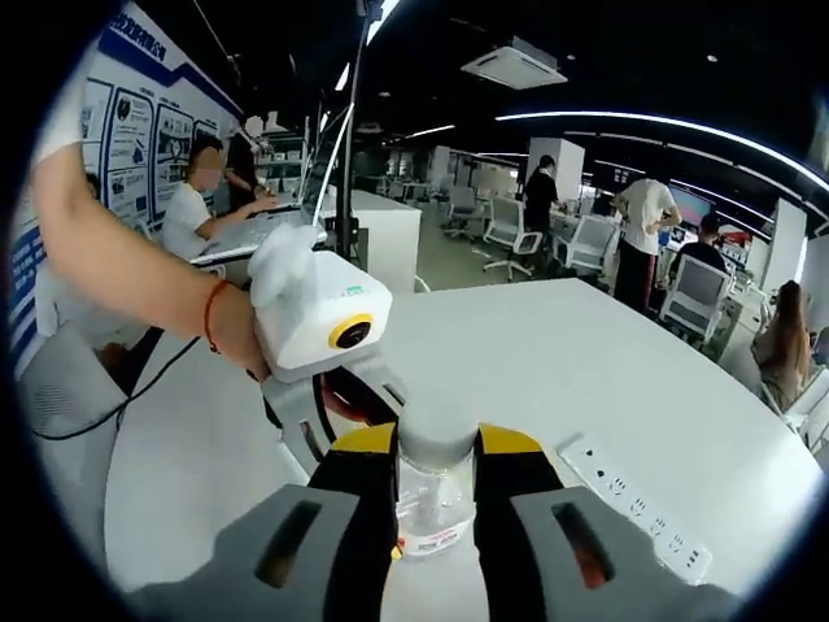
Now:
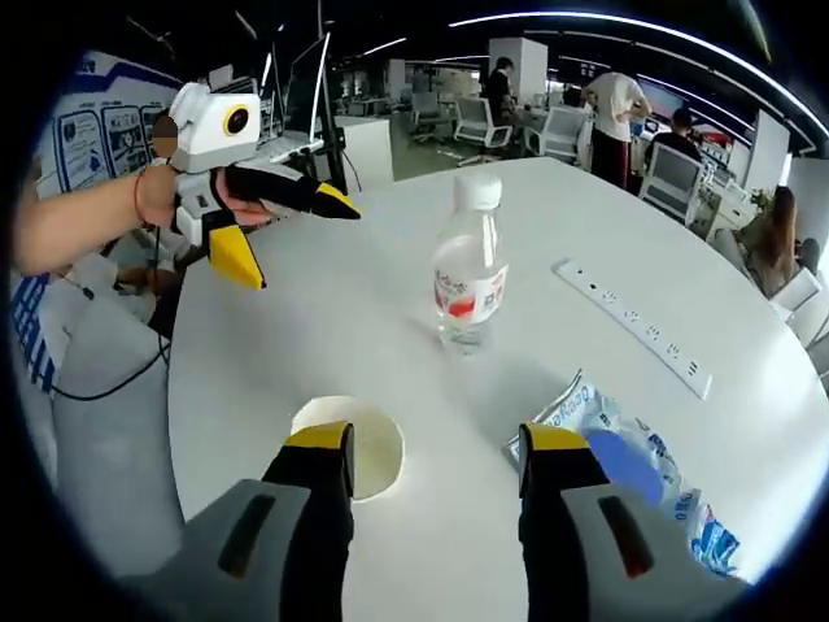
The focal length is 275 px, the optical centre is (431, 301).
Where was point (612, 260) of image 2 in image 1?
[631, 430]
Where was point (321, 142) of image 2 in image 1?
[327, 234]
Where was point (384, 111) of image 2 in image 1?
[423, 197]
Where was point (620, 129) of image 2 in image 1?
[649, 241]
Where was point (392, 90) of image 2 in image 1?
[434, 177]
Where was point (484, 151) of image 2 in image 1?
[511, 256]
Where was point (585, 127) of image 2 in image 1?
[613, 237]
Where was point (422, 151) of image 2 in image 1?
[451, 245]
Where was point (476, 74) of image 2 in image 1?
[515, 173]
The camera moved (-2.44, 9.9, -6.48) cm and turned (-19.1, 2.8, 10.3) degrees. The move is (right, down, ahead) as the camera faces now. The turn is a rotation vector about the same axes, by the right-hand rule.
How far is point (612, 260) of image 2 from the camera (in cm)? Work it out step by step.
Same point in image 1: (631, 430)
Lens distortion: too large to triangulate
Depth by eye: about 39.6 cm
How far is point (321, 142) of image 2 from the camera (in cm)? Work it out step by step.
Same point in image 1: (327, 234)
Lens distortion: too large to triangulate
Depth by eye: about 44.4 cm
